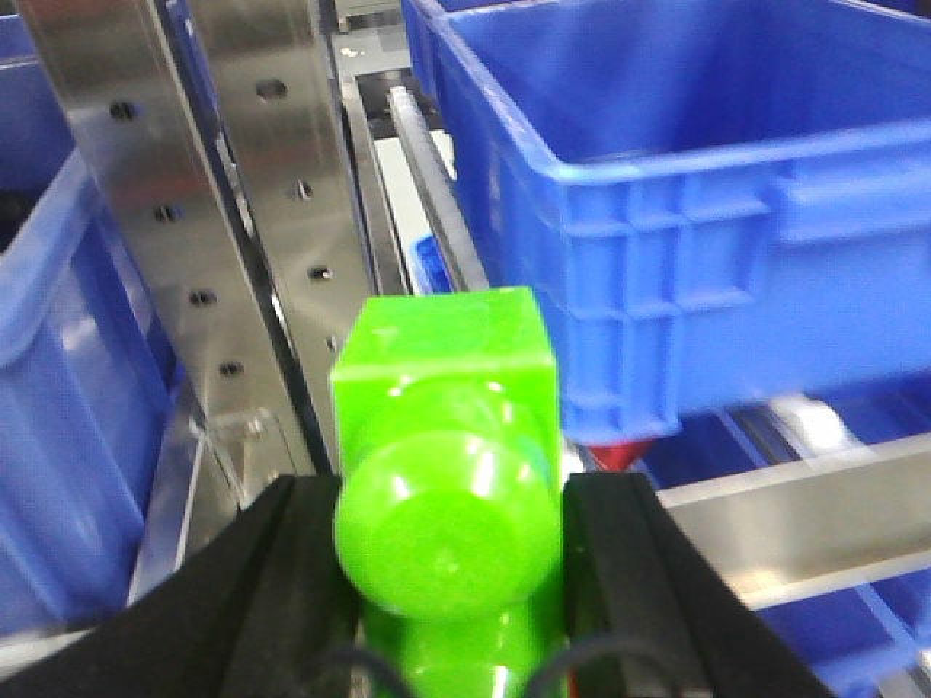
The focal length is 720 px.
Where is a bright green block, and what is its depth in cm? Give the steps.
Position in the image: (444, 378)
Opposite edges: (341, 496), (558, 492)
Span in pixels = sqrt((558 - 341)**2 + (496 - 492)**2) = 217 px
True span ~ 2.9 cm
Distance = focal length * true span / span in pixels = 720 * 2.9 / 217 = 9.6 cm
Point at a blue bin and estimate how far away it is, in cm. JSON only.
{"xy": [700, 173], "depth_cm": 31.6}
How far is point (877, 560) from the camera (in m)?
0.394
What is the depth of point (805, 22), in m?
0.586
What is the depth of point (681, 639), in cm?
7.3
